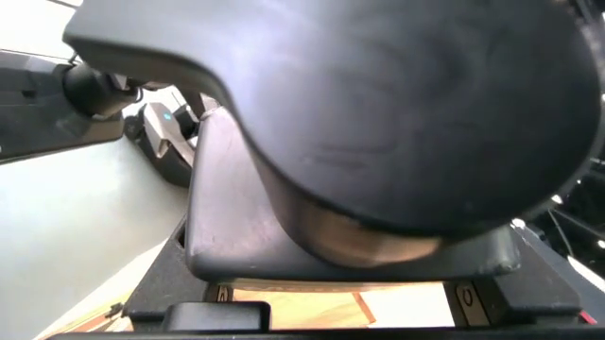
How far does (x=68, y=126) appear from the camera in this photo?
21.84 inches

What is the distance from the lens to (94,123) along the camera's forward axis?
1.994ft
